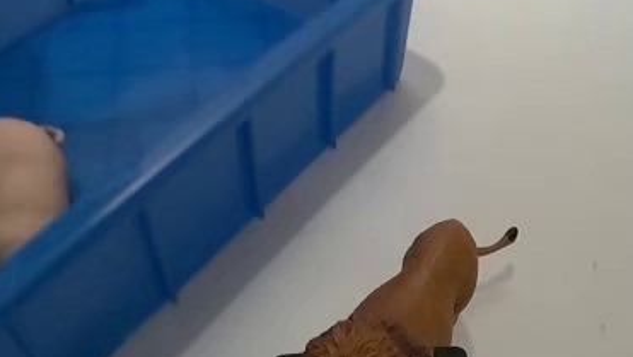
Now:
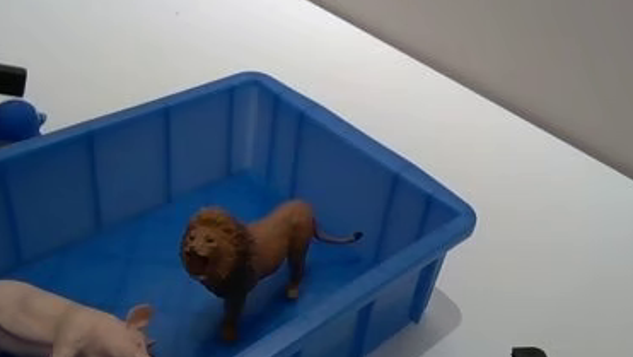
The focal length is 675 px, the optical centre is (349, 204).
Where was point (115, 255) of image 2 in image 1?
[17, 77]
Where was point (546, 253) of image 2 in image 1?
out of view
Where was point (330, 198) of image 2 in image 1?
out of view
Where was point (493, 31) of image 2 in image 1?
out of view
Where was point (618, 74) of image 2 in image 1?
out of view
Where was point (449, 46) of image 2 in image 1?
out of view
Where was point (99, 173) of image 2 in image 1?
out of view
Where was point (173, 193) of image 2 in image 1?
out of view
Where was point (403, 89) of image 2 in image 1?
out of view
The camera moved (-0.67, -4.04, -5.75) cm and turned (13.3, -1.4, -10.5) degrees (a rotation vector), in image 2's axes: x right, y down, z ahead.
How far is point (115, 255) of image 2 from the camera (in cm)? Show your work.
Same point in image 1: (17, 77)
Lens distortion: small
Without the rotation = (17, 77) rotated by (-13.3, 1.4, 10.5) degrees = (59, 180)
Parallax in y = 180 − 255 = -75 px
Pixels from centre = 180 − 204 = -24 px
Depth = (focal length × move down − pixels from centre × move ahead) / parallax = (675 × (-4.04) − (-24) × (-5.75)) / (-75) = (-2727 − 138) / (-75) = -2865 / (-75) = 38.2 cm
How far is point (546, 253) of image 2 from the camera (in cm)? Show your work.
Same point in image 1: out of view, so can't triangulate
Depth ≈ 44.1 cm
